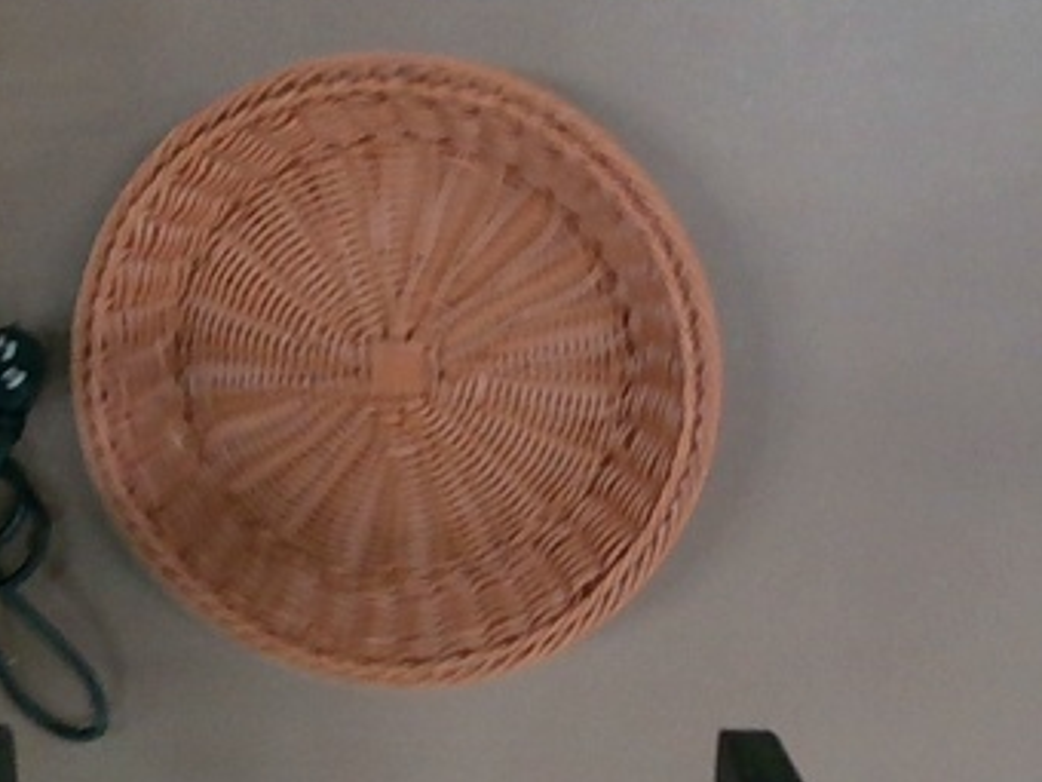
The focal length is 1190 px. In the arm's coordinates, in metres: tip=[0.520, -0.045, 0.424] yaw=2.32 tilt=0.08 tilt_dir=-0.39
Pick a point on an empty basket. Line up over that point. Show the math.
Empty basket: at (396, 409)
Where the gripper would land: (497, 301)
Offset right in the picture ≈ -0.049 m
Offset up in the picture ≈ -0.054 m
Picture right, in the arm's axes = (cos(yaw), sin(yaw)) = (cos(2.32), sin(2.32)) = (-0.681, 0.732)
Picture up, in the arm's axes = (-sin(yaw), cos(yaw)) = (-0.732, -0.681)
Move = offset right · picture right + offset up · picture up = -0.049 · (-0.681, 0.732) + (-0.054) · (-0.732, -0.681) = (0.073, 0.001) m
Target = tip + move = (0.520, -0.045) + (0.073, 0.001) = (0.593, -0.044) m
Length of the move = √(0.073² + 0.001²) = 0.073 m
Lined up before moving (within 0.02 m)? 0.073 ≥ 0.02, so no
